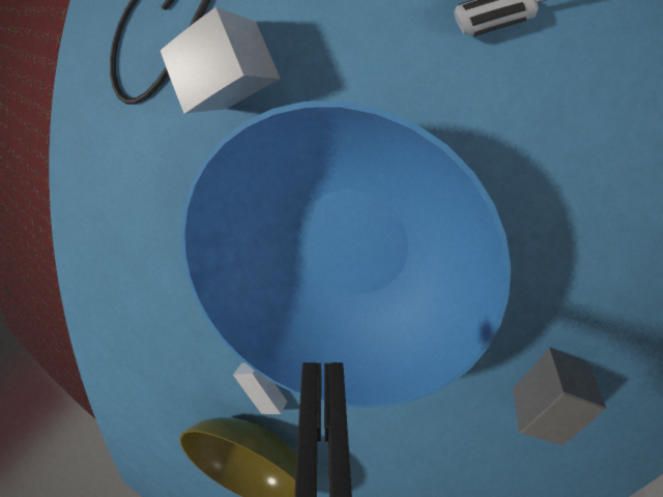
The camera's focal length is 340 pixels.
- the bowl located at column 346, row 251 z-depth: 240 mm
- the screwdriver located at column 493, row 15 z-depth: 137 mm
- the cube located at column 219, row 62 z-depth: 164 mm
- pixel column 629, row 104 z-depth: 142 mm
